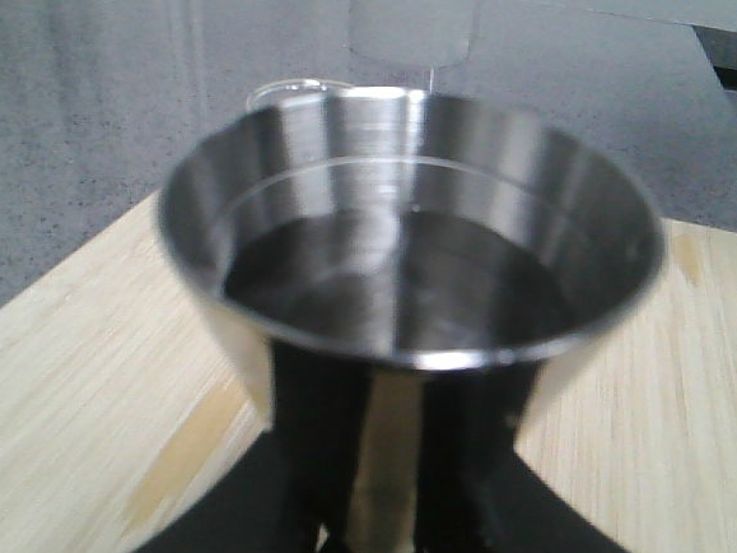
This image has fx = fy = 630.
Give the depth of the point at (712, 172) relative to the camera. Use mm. The depth is 383 millimetres.
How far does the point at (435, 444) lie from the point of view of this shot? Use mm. Roughly 65 millimetres from the viewpoint.
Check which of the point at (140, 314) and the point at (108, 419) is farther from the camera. Farther: the point at (140, 314)
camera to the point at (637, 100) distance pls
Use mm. Depth: 479 millimetres.
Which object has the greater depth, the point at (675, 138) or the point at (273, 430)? Farther: the point at (675, 138)
